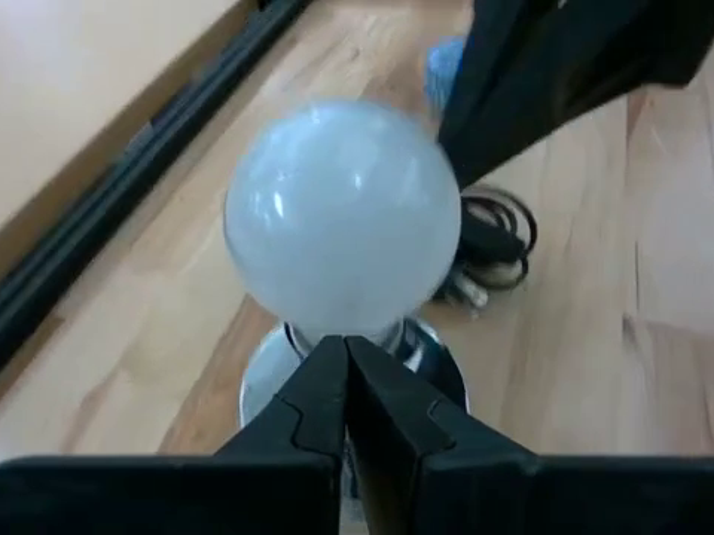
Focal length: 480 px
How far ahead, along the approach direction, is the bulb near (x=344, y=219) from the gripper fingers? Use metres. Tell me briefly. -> The bulb near (x=344, y=219) is 0.013 m ahead.
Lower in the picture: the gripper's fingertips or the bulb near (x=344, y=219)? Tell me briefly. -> In the picture, the gripper's fingertips appear lower than the bulb near (x=344, y=219).
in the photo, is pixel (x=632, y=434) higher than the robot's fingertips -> No.
